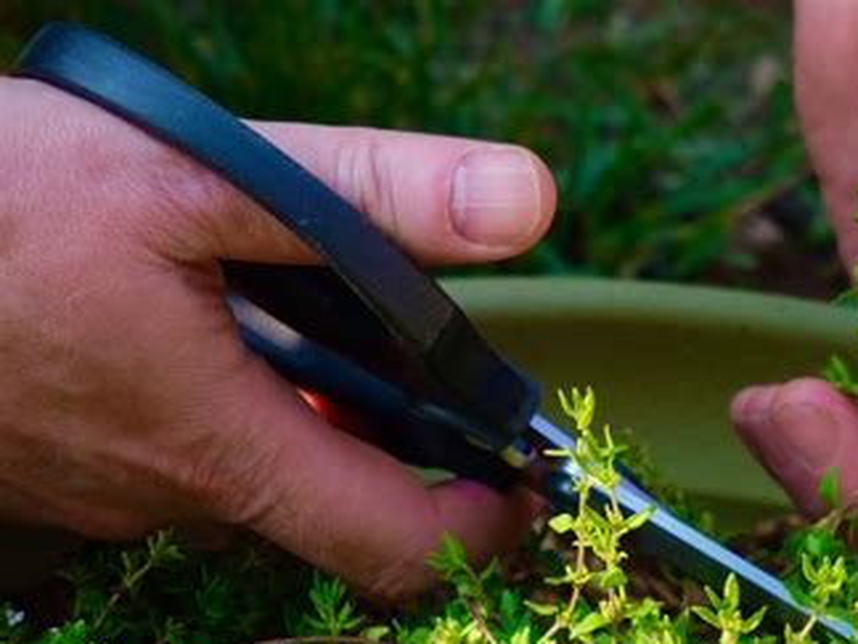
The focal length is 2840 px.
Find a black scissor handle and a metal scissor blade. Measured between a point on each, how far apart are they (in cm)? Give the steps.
Black scissor handle: at (321, 221), depth ≈ 42.6 cm
Metal scissor blade: at (766, 584), depth ≈ 45.2 cm
Difference in the image plane ≈ 8.7 cm
Depth difference = 45.2 - 42.6 = 2.6 cm
Total distance = √(difference in the image plane² + depth difference²) = √(8.7² + 2.6²) = 9.1 cm
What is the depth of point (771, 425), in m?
0.498
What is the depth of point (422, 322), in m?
0.436
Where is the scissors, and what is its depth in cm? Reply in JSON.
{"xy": [403, 335], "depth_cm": 43.6}
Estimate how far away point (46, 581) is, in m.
0.502
